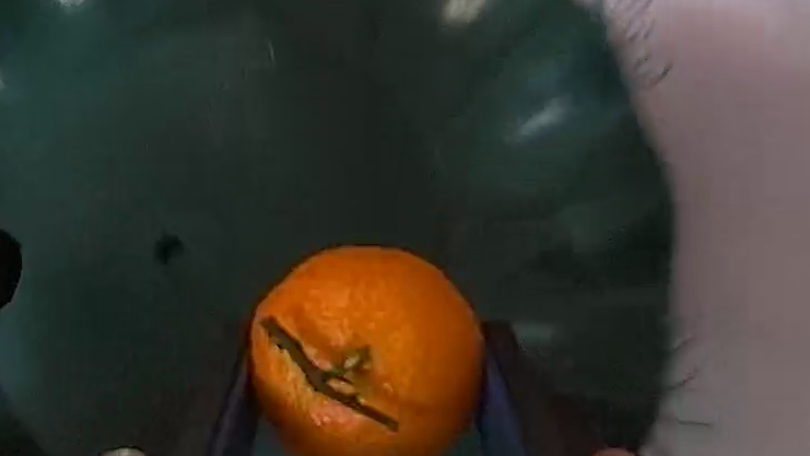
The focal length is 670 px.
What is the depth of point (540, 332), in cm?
14.6
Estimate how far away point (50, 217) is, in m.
0.181
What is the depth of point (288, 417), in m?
0.096
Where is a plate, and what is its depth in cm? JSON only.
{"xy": [255, 70], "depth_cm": 18.7}
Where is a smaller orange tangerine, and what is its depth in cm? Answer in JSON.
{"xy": [366, 362], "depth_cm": 9.5}
